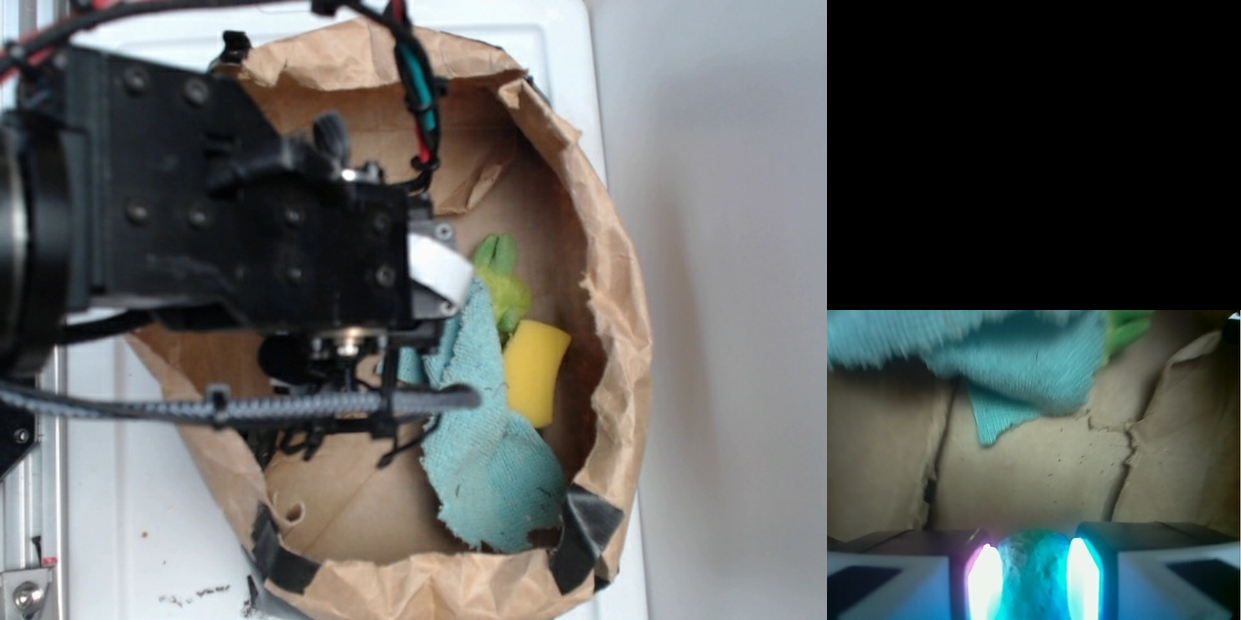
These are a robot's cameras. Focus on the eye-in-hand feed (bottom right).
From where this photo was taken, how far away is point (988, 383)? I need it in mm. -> It's roughly 86 mm from the lens.
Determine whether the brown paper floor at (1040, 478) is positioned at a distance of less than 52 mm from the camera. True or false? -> false
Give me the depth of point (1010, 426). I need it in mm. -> It's about 117 mm away.
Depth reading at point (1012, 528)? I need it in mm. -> About 118 mm.
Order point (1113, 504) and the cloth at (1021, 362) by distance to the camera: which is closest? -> The cloth at (1021, 362), I think.
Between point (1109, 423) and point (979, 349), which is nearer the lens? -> The closer one is point (979, 349).
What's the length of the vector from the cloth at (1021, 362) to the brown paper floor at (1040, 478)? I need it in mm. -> Estimated: 62 mm.
